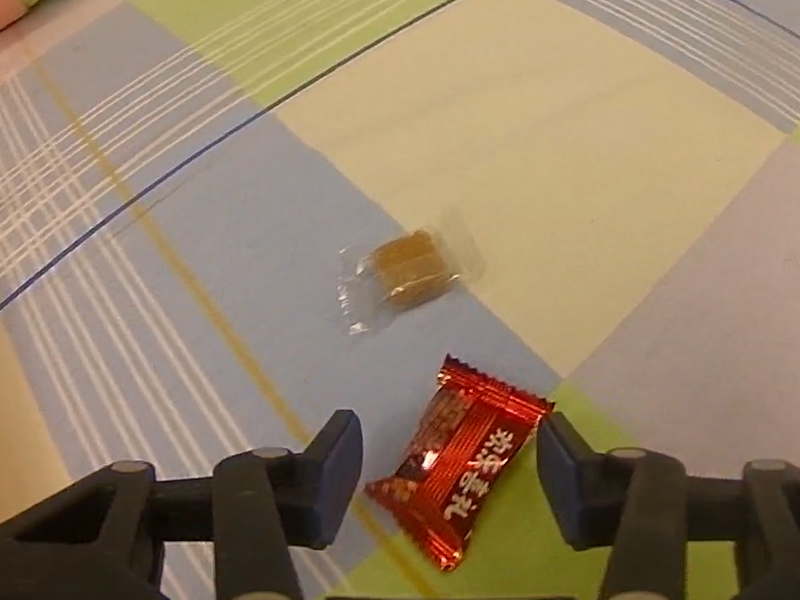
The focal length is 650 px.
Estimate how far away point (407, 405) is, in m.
0.189
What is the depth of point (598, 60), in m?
0.272
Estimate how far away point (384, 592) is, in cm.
15.8
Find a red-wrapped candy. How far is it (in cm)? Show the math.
Pixel: (475, 421)
Endpoints: (407, 534), (499, 380)
Apparent size = √((499 − 407)² + (534 − 380)²) = 179 px
Actual size ≈ 4.9 cm
Depth = focal length × actual size ÷ apparent size = 650 × 4.9 ÷ 179 = 17.8 cm
